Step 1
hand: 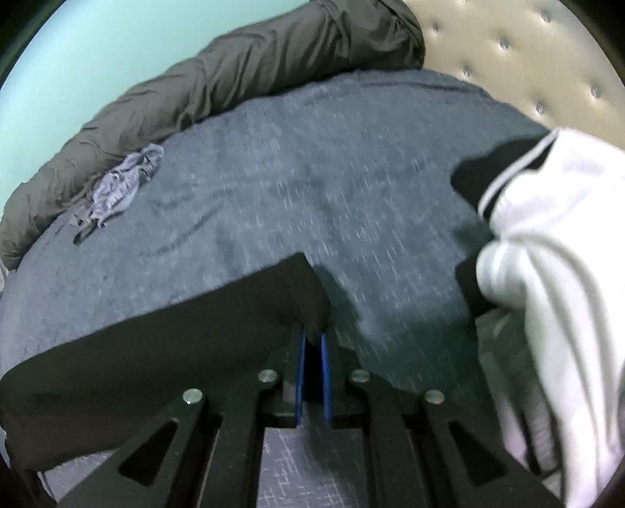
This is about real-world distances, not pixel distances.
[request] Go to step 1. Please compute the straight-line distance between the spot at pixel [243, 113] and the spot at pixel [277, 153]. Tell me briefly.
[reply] I get 9.6 inches.
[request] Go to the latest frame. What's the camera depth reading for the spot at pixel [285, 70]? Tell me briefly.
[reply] Around 16.0 inches.
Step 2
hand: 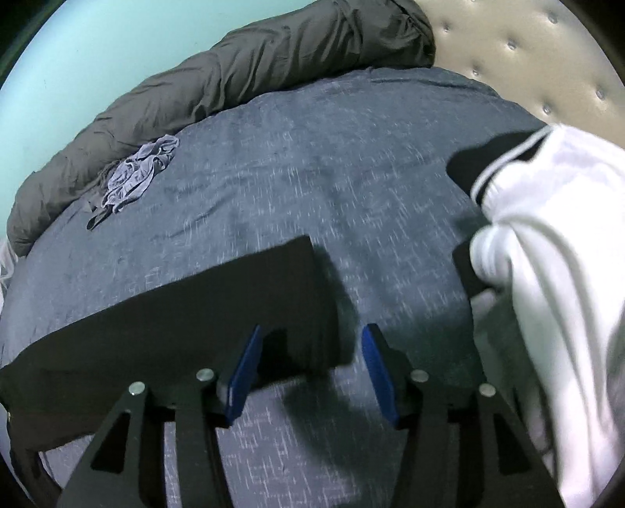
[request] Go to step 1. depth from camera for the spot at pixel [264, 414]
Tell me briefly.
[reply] About 2.5 inches.
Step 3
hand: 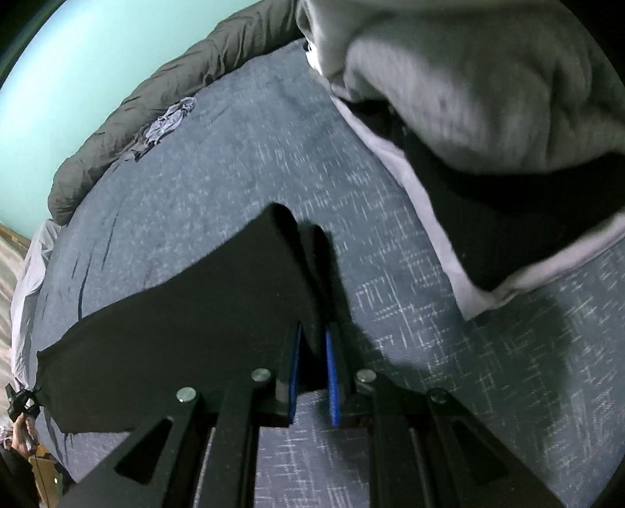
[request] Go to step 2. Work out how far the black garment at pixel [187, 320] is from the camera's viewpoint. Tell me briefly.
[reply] Somewhere near 6.4 inches.
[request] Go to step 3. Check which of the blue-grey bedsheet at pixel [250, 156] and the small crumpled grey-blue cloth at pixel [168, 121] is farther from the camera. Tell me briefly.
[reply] the small crumpled grey-blue cloth
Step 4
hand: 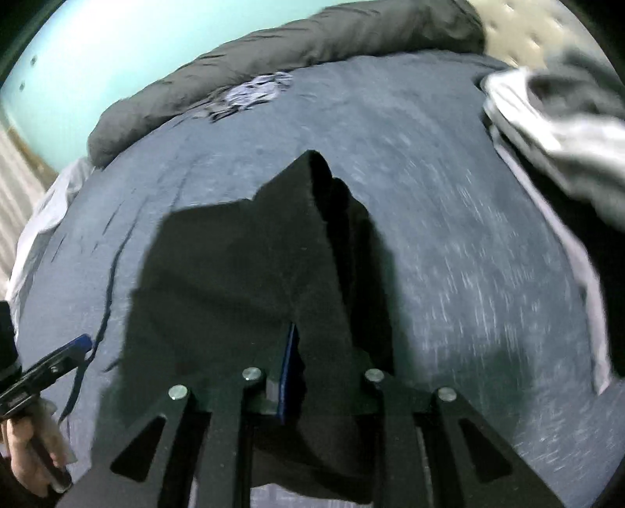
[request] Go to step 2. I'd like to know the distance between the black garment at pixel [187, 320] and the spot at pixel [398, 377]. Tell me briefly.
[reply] approx 6.0 inches
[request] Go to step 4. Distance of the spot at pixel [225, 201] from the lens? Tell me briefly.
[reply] Looks like 11.8 inches.
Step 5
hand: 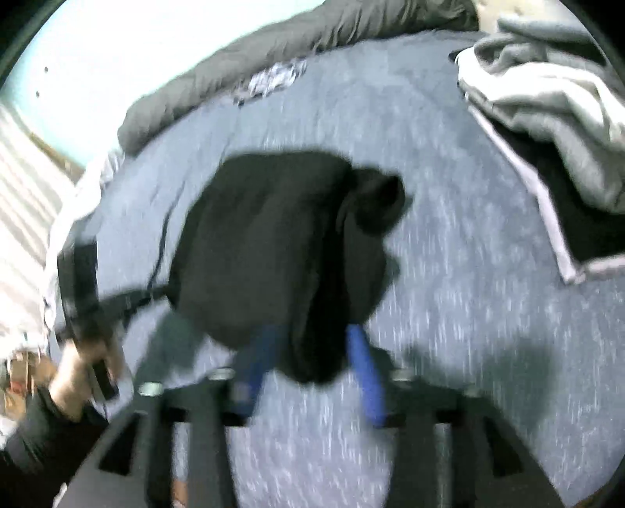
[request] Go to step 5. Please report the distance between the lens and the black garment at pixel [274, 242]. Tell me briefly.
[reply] Close to 7.2 inches.
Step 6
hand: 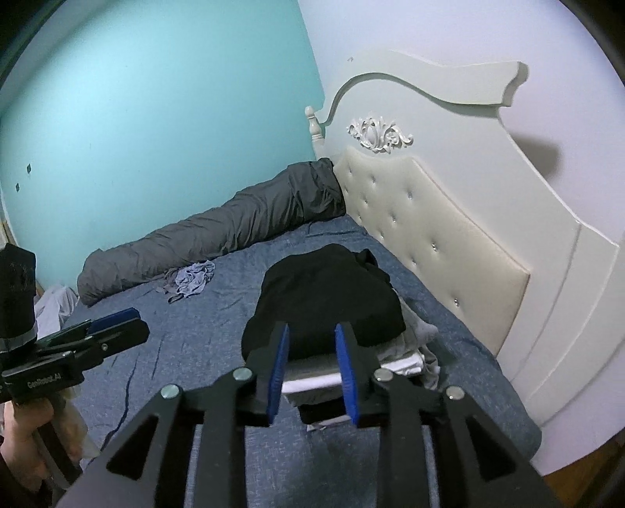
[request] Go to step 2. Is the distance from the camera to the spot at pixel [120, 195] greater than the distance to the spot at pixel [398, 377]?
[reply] Yes.
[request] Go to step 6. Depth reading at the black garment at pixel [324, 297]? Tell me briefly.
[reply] About 12.6 inches from the camera.
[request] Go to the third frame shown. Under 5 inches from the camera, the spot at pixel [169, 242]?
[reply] No.
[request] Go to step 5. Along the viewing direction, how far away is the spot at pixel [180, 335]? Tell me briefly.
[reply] Around 11.1 inches.
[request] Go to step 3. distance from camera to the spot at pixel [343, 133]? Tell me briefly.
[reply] 8.4 inches from the camera.
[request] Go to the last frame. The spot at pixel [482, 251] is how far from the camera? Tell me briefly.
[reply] Depth: 13.8 inches.
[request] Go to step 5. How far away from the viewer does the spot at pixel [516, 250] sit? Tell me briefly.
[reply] It's roughly 6.2 inches from the lens.
